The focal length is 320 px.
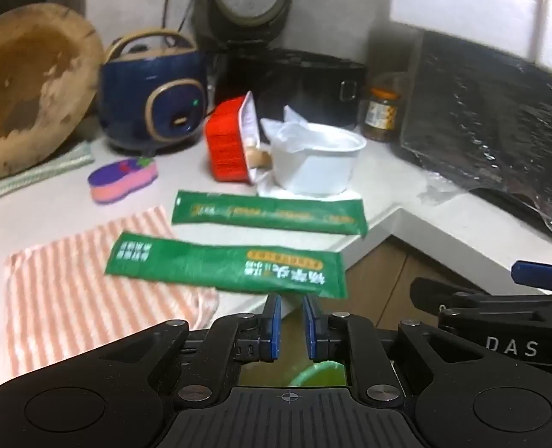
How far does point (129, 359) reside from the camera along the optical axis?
0.075m

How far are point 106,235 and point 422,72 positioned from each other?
0.569 m

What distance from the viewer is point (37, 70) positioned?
1.404ft

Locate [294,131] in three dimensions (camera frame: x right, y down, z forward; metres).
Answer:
(0.021, -0.110, 0.367)

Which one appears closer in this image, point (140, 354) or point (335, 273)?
point (140, 354)

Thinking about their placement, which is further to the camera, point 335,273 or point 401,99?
point 401,99

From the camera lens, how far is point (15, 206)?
0.403 meters

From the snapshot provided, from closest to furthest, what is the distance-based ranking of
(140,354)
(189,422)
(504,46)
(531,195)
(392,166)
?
1. (189,422)
2. (140,354)
3. (504,46)
4. (531,195)
5. (392,166)

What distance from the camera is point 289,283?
11.67 inches

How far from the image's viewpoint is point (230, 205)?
396 millimetres

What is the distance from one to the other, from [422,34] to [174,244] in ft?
1.739

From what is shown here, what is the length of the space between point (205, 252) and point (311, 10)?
2.489ft

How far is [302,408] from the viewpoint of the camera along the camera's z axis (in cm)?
5.6

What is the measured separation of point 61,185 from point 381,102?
0.653m

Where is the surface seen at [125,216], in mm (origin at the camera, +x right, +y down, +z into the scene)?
(-199, -10, 390)

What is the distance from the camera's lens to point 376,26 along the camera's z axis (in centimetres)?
63.6

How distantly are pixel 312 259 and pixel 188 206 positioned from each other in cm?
17.7

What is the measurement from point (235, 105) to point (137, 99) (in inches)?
6.54

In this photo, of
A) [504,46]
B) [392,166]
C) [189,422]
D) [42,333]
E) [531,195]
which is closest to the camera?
[189,422]

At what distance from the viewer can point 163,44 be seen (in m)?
0.543

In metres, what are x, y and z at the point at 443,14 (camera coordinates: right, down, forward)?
(0.267, -0.341, 0.383)

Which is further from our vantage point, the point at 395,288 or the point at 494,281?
the point at 395,288

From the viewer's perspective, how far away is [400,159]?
24.22 inches
